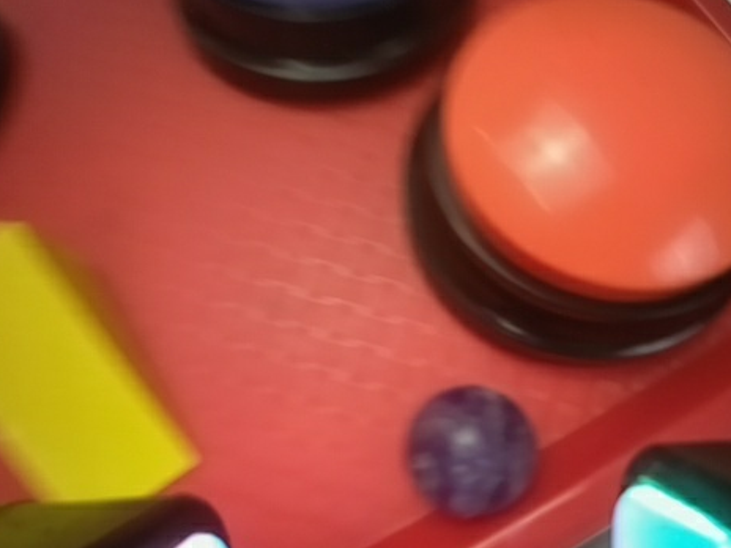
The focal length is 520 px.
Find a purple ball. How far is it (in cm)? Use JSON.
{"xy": [473, 452], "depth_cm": 9.7}
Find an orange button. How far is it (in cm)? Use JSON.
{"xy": [615, 139], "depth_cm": 10.0}
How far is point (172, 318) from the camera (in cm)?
12.4
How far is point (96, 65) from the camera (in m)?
0.14
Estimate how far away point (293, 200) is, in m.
0.13
